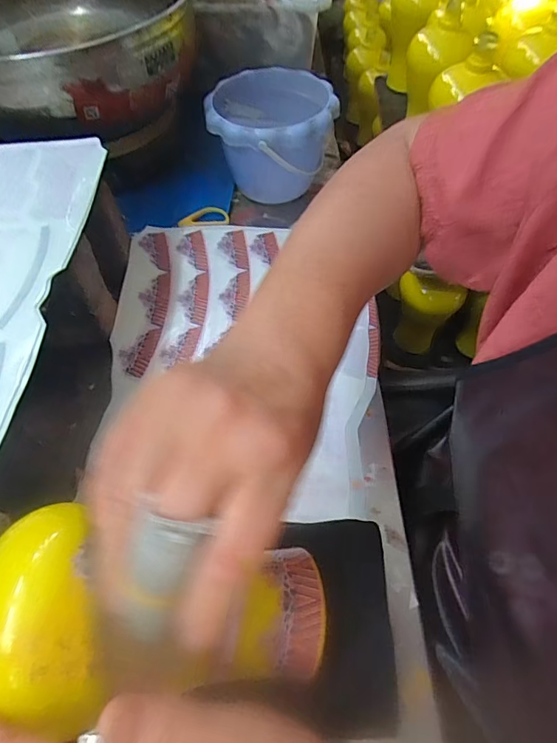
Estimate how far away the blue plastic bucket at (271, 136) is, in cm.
56.6
